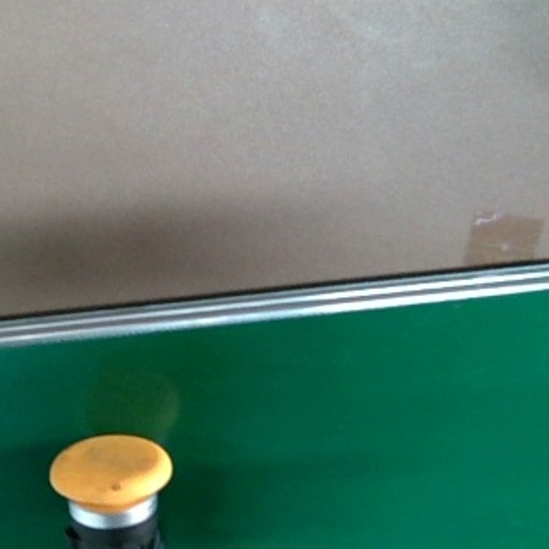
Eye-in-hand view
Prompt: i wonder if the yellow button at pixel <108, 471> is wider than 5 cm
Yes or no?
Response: no

